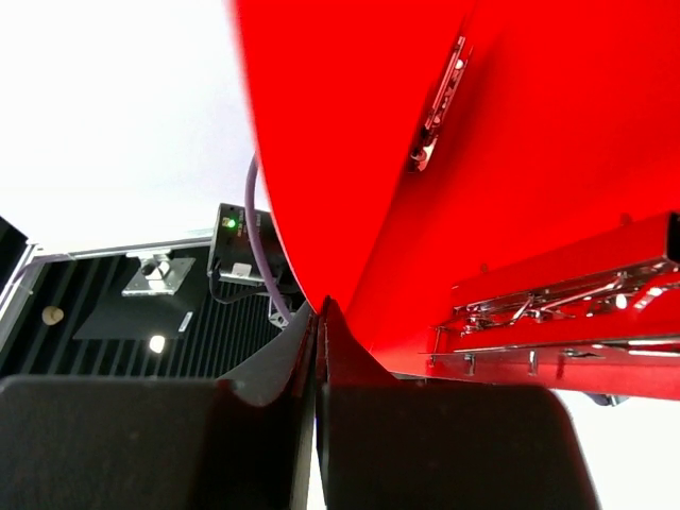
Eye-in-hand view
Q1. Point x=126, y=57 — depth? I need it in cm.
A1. Its depth is about 51.9 cm.

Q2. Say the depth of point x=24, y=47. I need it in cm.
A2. Around 50.0 cm.

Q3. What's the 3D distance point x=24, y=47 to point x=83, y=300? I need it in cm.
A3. They're about 232.5 cm apart.

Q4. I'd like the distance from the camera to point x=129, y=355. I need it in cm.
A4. The depth is 270.3 cm.

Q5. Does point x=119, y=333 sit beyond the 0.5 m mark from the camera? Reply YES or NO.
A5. YES

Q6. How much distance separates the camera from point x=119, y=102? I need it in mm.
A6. The camera is 572 mm from point x=119, y=102.

